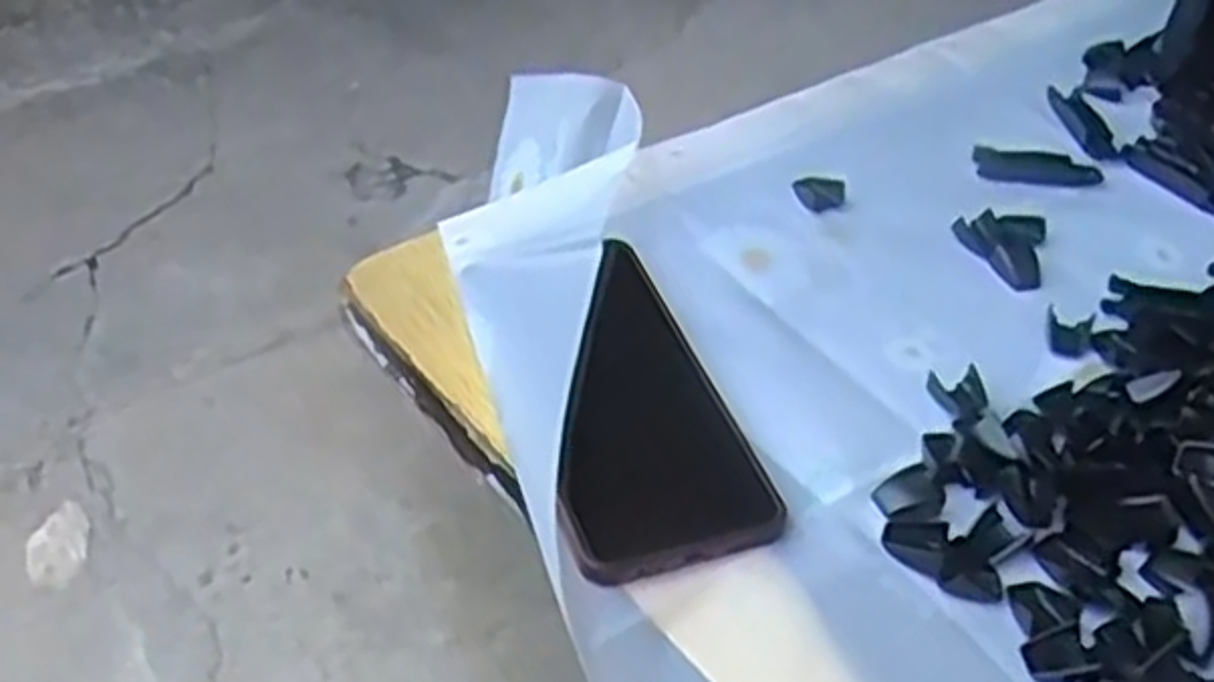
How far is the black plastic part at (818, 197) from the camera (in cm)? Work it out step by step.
Edge pixels: (792, 189), (845, 189)
Physical size: about 2.6 cm
Size in pixels = 845 - 792 = 53 px
Focal length: about 1230 px
Depth = focal length * physical size / size in pixels = 1230 * 2.6 / 53 = 60.3 cm
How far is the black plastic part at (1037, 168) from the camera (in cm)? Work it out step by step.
Edge pixels: (974, 162), (1102, 173)
Physical size: about 6.5 cm
Size in pixels = sqrt((1102 - 974)^2 + (173 - 162)^2) = 128 px
Depth = focal length * physical size / size in pixels = 1230 * 6.5 / 128 = 62.5 cm
